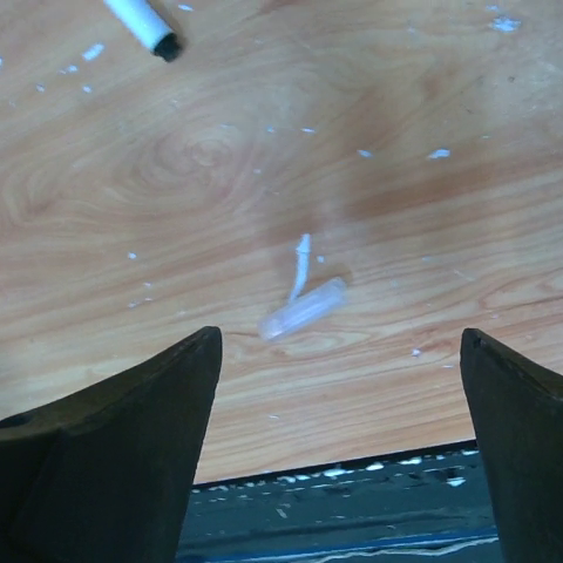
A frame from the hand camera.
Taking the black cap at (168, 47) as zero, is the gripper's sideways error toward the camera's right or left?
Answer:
right
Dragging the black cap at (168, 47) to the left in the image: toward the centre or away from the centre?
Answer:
away from the centre
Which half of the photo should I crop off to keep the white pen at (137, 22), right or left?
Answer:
right
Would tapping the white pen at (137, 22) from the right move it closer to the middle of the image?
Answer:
no
